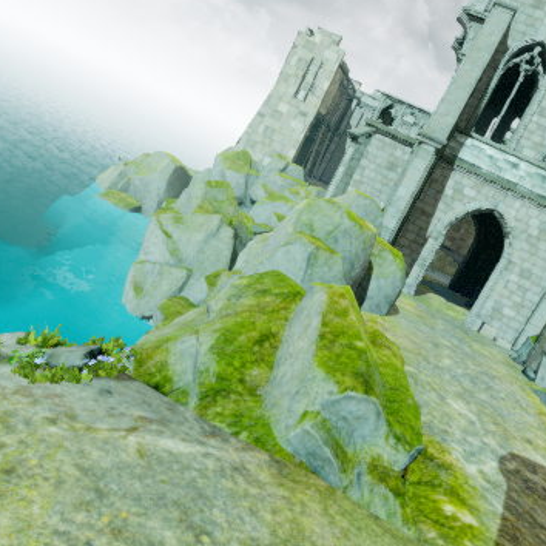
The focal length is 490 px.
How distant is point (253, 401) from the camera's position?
24.3 ft

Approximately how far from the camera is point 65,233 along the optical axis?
39633 mm

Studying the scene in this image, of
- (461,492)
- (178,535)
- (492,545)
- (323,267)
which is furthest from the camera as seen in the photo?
(323,267)

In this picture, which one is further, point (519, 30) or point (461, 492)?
point (519, 30)

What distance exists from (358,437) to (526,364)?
1377 centimetres

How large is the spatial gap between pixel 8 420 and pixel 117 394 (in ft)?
4.39

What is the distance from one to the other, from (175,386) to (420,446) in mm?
4213

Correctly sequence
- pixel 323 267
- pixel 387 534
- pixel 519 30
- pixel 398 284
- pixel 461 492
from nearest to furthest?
pixel 387 534
pixel 461 492
pixel 323 267
pixel 398 284
pixel 519 30

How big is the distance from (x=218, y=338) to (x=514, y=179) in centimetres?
1579

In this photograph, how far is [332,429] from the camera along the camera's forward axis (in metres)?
6.48

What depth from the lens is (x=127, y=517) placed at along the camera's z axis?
4113mm

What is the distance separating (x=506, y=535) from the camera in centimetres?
689

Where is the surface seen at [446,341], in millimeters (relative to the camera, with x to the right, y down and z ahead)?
(5670, 2202, 16131)

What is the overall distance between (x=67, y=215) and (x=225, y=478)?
4228 cm

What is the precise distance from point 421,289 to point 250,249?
383 inches

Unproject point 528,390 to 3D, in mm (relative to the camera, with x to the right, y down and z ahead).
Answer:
(7700, 3520, 14934)

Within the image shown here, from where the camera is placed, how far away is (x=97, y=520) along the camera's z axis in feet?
13.0

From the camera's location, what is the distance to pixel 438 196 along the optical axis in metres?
20.3

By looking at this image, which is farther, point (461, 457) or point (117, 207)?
point (117, 207)

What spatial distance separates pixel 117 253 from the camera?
115 ft

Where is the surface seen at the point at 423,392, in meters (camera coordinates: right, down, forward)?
(3.23, 2.53, 10.65)

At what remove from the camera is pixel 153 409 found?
19.3 feet

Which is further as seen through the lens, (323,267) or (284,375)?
(323,267)
